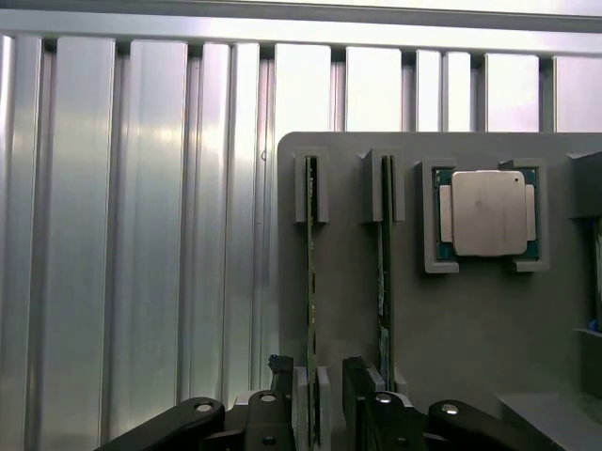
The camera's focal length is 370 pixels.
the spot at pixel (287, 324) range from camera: 0.19 meters
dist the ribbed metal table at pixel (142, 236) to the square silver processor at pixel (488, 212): 0.18 meters
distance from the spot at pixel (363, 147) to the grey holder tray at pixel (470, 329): 0.11 meters
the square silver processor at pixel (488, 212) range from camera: 0.18 meters
